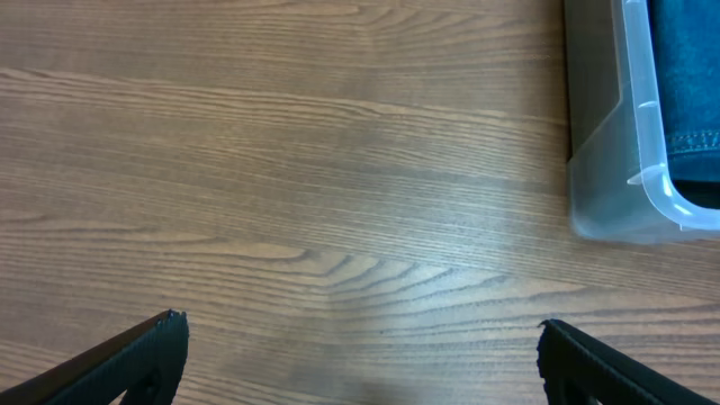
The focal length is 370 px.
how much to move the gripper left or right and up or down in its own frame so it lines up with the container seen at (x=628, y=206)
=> 18.4 cm right; 3.9 cm down
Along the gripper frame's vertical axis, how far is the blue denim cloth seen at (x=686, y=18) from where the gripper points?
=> 7.6 cm up
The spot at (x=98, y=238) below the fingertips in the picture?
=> no
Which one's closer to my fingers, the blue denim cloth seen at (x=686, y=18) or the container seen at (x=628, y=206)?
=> container
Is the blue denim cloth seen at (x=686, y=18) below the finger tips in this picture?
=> no
